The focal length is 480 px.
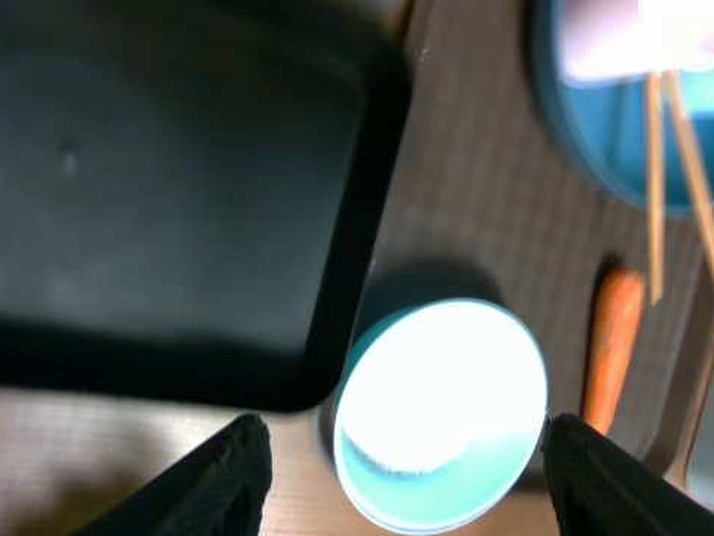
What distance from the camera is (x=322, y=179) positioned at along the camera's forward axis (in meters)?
0.257

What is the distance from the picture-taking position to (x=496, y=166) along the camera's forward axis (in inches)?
11.34

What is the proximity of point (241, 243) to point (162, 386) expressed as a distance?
0.077 metres

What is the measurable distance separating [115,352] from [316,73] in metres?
0.167

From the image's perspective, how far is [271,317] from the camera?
25.7 centimetres

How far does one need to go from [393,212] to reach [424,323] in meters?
0.067

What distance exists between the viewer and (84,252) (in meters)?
0.228

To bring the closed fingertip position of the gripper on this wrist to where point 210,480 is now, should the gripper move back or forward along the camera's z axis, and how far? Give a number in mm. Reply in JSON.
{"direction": "back", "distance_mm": 23}

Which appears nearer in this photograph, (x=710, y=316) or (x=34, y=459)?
(x=34, y=459)

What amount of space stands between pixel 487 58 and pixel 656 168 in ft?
0.386

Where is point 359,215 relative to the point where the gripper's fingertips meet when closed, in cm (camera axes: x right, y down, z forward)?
(-0.7, -6.1, 15.9)

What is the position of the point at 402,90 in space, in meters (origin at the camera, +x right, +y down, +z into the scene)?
(0.023, -0.089, 0.240)

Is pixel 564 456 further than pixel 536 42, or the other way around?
pixel 536 42

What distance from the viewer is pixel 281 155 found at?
0.819 feet

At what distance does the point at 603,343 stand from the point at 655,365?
0.080m

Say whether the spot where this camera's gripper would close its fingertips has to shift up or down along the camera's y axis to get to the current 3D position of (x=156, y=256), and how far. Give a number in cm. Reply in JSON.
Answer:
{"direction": "up", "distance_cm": 3.9}

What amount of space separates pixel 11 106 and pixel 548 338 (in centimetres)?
31.2

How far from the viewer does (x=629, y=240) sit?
0.328 m

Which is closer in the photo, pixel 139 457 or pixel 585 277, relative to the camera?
pixel 139 457

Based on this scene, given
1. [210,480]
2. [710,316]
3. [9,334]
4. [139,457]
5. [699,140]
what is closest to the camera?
[210,480]

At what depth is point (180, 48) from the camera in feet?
0.757

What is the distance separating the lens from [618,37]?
230 millimetres

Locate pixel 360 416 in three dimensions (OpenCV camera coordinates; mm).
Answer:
(3, 82, 270)

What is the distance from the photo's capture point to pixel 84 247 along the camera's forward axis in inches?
8.97

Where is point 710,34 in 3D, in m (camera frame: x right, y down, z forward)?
(0.183, -0.121, 0.232)

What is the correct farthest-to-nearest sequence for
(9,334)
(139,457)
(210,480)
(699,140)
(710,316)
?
(710,316), (699,140), (139,457), (9,334), (210,480)

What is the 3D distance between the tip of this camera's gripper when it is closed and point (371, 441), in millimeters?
190
